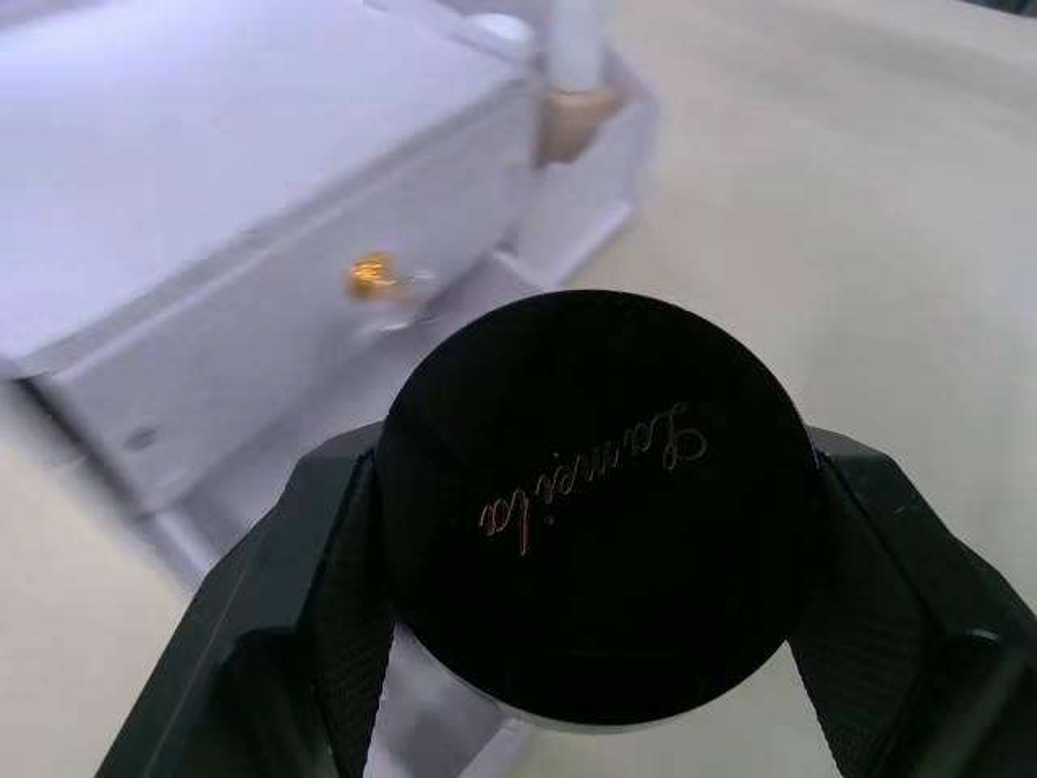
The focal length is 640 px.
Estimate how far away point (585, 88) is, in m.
0.28
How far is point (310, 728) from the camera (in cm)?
6.0
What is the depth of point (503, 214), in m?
0.21
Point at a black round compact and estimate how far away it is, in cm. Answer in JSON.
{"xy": [603, 493], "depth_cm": 7.3}
